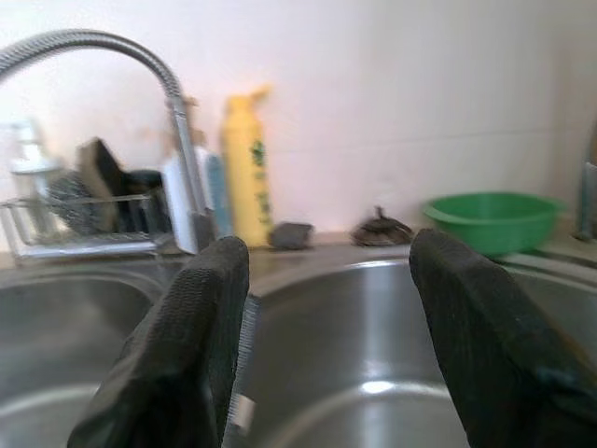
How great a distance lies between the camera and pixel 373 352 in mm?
401

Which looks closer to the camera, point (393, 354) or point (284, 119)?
point (393, 354)

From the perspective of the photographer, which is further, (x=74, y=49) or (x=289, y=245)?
(x=289, y=245)

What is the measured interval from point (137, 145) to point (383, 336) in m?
0.387

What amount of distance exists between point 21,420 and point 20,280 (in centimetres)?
15.8

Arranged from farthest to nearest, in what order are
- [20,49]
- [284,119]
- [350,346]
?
[284,119], [350,346], [20,49]

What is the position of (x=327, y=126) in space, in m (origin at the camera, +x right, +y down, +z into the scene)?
(0.037, -0.116, 0.472)

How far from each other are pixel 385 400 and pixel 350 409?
41 millimetres

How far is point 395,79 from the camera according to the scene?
17.84 inches

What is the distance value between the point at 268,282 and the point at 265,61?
0.876ft

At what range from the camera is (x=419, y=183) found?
0.480 meters

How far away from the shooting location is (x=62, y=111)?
489mm

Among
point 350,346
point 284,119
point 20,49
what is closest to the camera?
point 20,49

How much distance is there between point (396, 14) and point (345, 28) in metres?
0.060

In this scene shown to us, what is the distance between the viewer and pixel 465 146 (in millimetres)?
464

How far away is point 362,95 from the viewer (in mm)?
461

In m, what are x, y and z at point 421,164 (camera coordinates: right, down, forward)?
(0.155, -0.068, 0.474)

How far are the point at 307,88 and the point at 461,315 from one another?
17.04 inches

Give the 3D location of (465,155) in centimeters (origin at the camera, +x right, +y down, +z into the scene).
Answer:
(20.8, -7.9, 46.7)

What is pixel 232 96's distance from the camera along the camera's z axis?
0.454 metres

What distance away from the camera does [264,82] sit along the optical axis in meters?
0.465

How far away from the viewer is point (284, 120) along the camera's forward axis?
1.555ft
